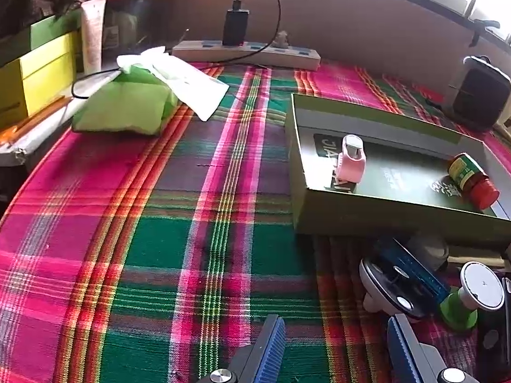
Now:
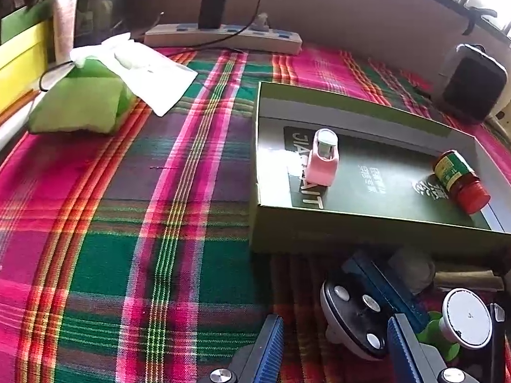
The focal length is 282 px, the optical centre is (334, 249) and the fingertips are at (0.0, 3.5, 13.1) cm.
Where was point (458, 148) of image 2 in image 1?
[469, 152]
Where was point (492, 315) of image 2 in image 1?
[504, 286]
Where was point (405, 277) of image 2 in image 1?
[425, 257]
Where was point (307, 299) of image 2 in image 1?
[346, 272]
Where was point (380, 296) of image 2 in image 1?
[407, 268]
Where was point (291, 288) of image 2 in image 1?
[331, 262]
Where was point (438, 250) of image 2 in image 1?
[454, 235]
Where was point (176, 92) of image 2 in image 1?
[214, 101]
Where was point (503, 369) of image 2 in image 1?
out of view
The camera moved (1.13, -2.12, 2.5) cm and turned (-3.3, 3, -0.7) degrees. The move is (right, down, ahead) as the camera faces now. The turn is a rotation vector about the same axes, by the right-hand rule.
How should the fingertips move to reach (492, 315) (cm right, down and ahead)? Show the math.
In image 1: (504, 286)
Lens distortion: too large to triangulate
Estimated depth: about 14.1 cm
Right of the camera: about 9.1 cm
Down from the camera: about 3.8 cm
Offset = (right, down, depth) - fingertips = (9.1, 3.8, 14.1) - (0.0, 3.5, 13.1) = (9.1, 0.3, 1.0) cm
Between the fingers? no
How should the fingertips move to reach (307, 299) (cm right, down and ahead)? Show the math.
In image 1: (346, 272)
Lens distortion: small
Corrected for the turn = (346, 272) rotated by (3.3, -3, 0.7) degrees = (331, 256)
Shift in y = 256 - 299 = -43 px
Pixels from centre = 256 - 249 = 7 px
Depth = (focal length * move down - pixels from centre * move ahead) / shift = (282 * (-2.12) - 7 * 2.5) / (-43) = (-597.84 - 17.5) / (-43) = -615.34 / (-43) = 14.3 cm
Right of the camera = (x - centre x) * depth / focal length = (307 - 334) * 14.3 / 282 = -1.4 cm
Down from the camera = (y - centre y) * depth / focal length = (299 - 249) * 14.3 / 282 = 2.5 cm
Offset = (right, down, depth) - fingertips = (-1.4, 2.5, 14.3) - (0.0, 3.5, 13.1) = (-1.4, -1.0, 1.2) cm
Between the fingers? maybe
